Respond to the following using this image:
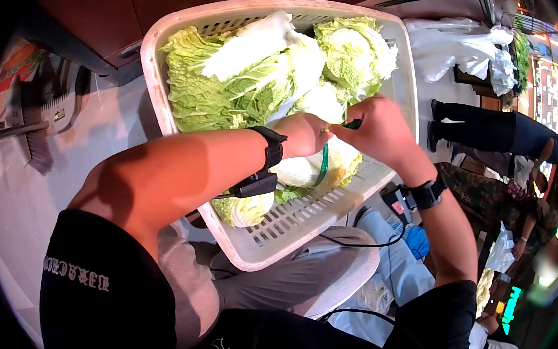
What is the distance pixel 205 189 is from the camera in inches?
6.85

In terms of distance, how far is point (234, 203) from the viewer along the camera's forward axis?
13.07 inches

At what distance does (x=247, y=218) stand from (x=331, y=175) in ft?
0.62

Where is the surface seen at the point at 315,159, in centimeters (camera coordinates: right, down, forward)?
(7.1, -2.9, 39.0)

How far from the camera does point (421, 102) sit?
119.2cm

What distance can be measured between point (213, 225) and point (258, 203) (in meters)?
0.11

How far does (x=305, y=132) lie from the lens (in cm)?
32.5

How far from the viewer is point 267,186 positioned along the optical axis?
29.2 centimetres

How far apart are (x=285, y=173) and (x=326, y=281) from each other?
0.813 ft

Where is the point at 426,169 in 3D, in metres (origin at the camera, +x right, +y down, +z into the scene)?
(0.195, -0.006, 0.215)

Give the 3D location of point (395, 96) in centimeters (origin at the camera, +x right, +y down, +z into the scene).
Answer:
(35.5, -24.1, 51.2)

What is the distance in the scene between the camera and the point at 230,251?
0.963 feet

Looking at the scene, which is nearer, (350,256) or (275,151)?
(275,151)

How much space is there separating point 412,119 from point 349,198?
33.7 centimetres

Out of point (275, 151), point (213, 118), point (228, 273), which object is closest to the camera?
point (213, 118)

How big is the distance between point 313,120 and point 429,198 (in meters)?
0.23

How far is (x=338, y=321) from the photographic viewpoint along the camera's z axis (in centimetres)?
66.4

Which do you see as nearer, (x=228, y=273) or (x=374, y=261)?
(x=374, y=261)

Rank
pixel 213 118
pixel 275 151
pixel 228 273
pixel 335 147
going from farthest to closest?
pixel 228 273, pixel 335 147, pixel 275 151, pixel 213 118

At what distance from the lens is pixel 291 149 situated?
0.32m

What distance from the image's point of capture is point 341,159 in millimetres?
402

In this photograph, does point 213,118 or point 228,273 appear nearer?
point 213,118

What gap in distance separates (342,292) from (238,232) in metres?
0.28
